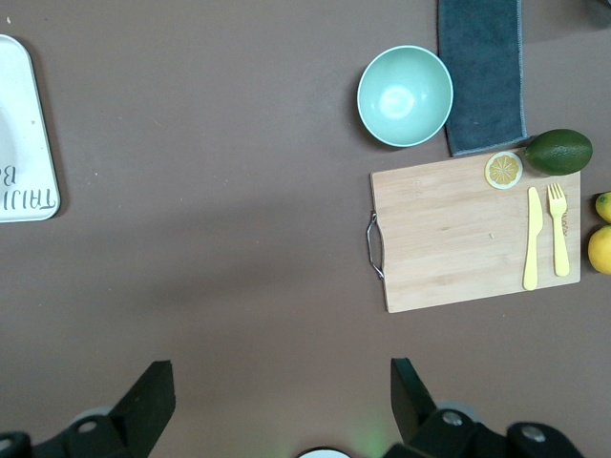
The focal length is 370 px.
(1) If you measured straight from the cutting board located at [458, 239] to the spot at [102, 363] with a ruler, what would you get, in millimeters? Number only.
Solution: 634
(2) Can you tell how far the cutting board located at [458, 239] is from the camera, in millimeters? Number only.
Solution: 590
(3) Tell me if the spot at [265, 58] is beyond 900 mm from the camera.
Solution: No
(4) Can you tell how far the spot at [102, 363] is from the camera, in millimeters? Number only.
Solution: 631
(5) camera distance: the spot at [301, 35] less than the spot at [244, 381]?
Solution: Yes
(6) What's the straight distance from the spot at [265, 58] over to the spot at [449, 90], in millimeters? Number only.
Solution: 264
